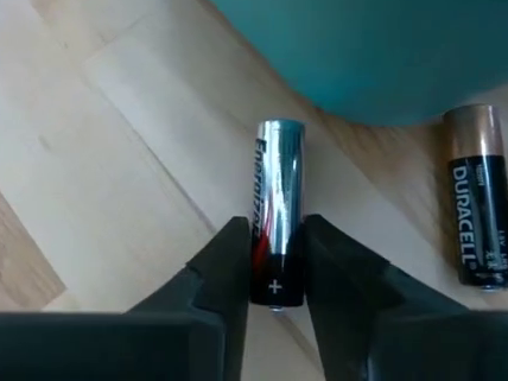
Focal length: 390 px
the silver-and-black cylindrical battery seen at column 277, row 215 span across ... 11mm
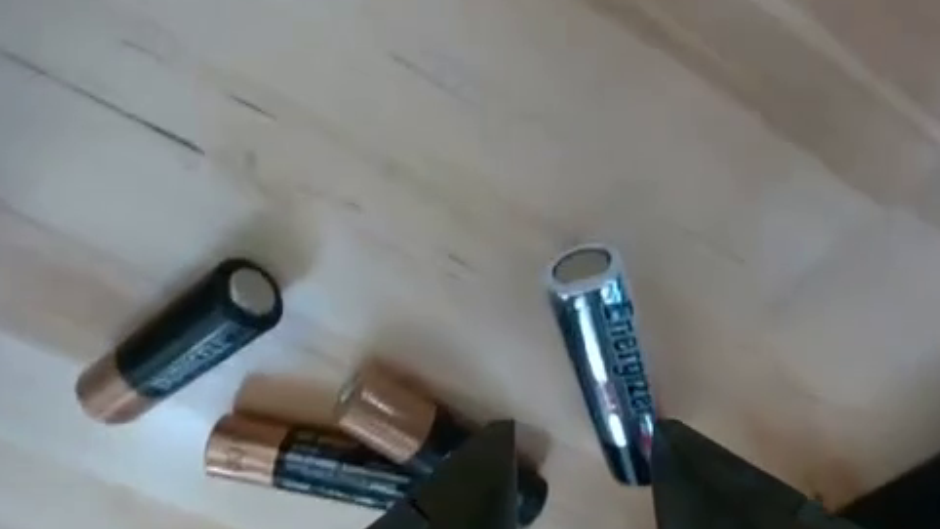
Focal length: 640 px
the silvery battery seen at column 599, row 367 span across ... 12mm
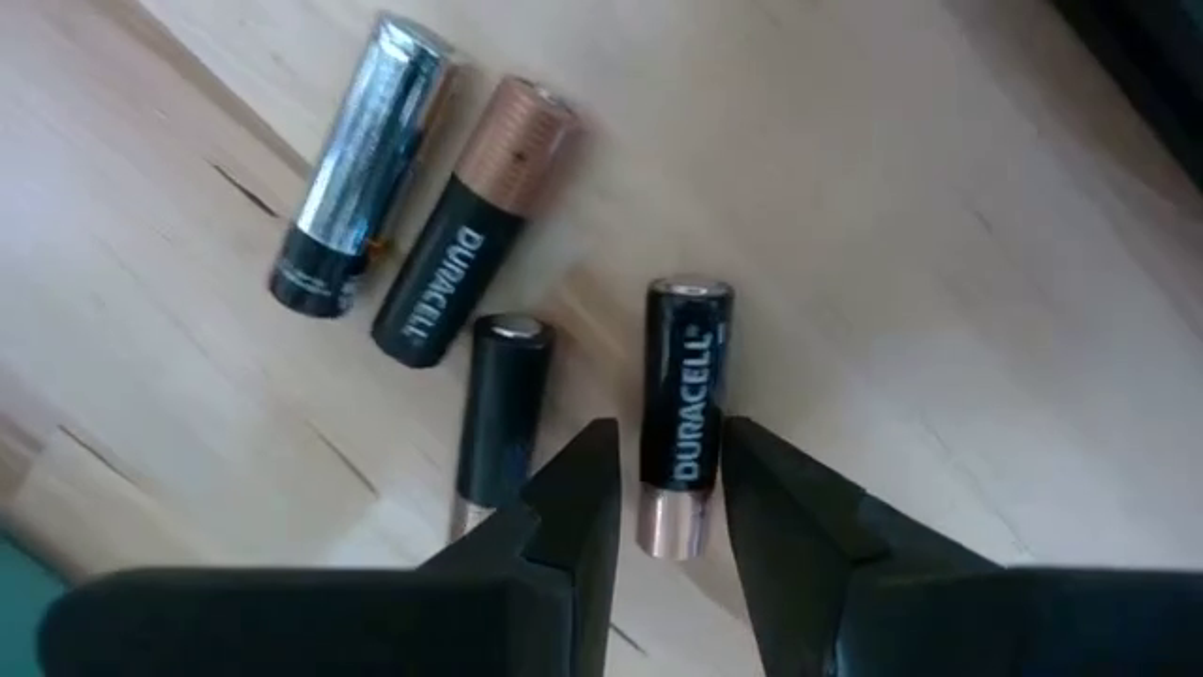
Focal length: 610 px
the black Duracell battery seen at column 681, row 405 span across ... 12mm
